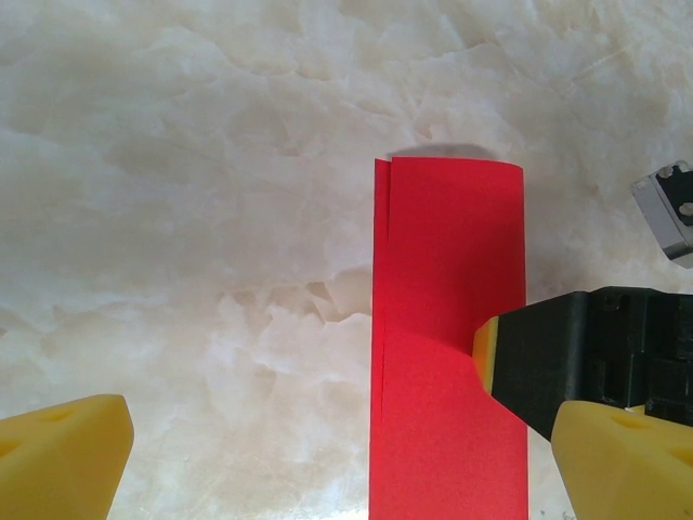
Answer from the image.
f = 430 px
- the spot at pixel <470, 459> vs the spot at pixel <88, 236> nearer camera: The spot at pixel <88, 236>.
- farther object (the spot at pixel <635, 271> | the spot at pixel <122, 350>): The spot at pixel <635, 271>.
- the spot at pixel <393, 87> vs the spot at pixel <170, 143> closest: The spot at pixel <170, 143>.
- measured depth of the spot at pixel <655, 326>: 155 mm.
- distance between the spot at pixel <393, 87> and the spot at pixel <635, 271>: 238 mm.
